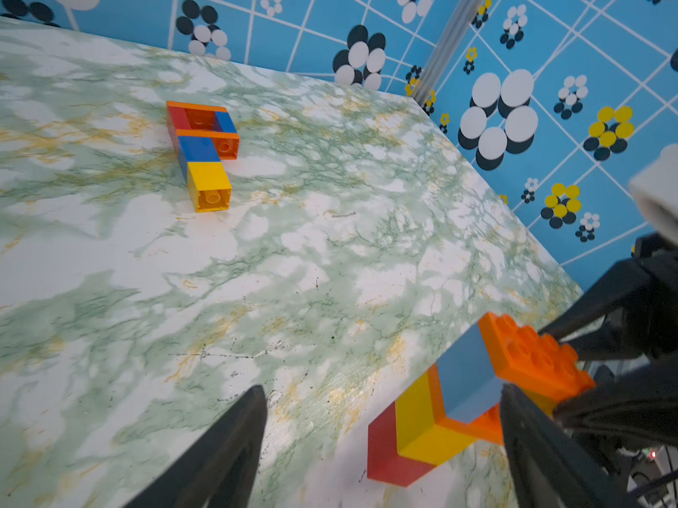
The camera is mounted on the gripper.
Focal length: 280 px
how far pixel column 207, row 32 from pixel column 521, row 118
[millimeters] The distance is about 699 mm.
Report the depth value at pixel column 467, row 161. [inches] 28.3 in.
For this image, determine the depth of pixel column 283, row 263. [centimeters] Its depth is about 32.8 cm.
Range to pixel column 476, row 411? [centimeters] Roughly 14.5 cm from the viewpoint.
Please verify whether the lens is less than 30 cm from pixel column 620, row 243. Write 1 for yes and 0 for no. 0
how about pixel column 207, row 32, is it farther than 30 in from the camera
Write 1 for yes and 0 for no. 0
